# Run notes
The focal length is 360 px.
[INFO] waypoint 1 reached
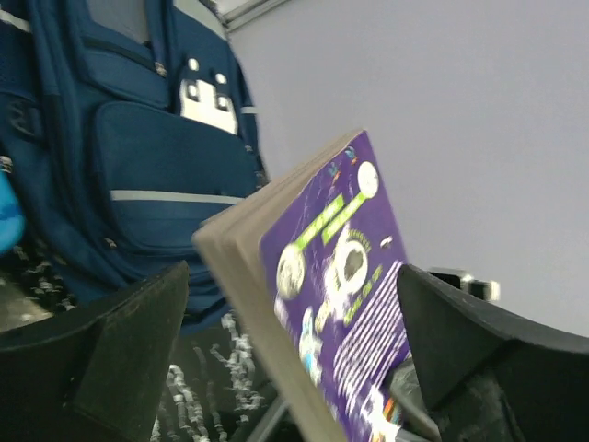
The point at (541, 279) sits 66 cm from the camera.
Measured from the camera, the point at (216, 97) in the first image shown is 50 cm away.
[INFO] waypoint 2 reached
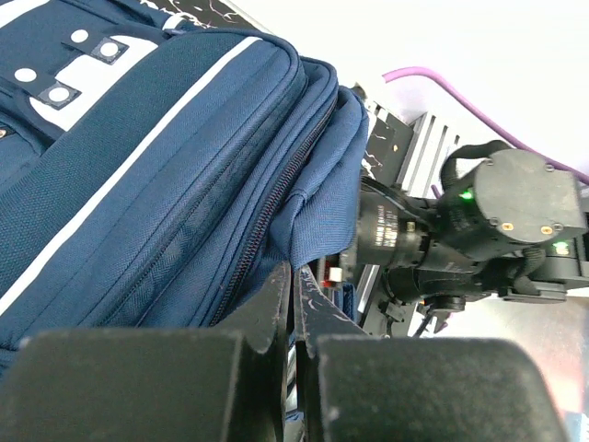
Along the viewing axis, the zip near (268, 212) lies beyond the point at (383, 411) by 12 cm.
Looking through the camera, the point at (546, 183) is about 20 cm away.
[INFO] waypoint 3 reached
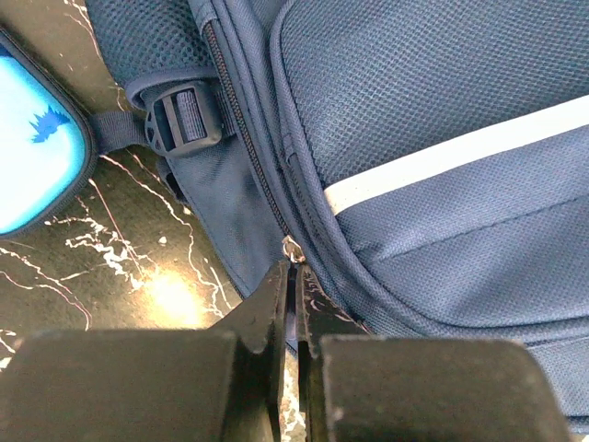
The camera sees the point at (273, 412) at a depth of 7 cm.
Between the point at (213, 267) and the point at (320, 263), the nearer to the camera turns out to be the point at (320, 263).
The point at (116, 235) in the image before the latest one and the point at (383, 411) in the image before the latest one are 16 cm apart.
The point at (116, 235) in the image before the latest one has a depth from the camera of 16 cm.
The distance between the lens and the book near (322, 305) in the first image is 17 cm.
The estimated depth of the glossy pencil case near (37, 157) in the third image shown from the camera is 19 cm.
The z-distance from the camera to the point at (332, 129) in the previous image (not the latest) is 19 cm.
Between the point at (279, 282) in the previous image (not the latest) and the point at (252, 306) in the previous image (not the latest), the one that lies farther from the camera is the point at (279, 282) in the previous image (not the latest).
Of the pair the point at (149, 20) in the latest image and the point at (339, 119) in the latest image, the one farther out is the point at (149, 20) in the latest image.
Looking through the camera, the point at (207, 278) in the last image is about 27 cm away.
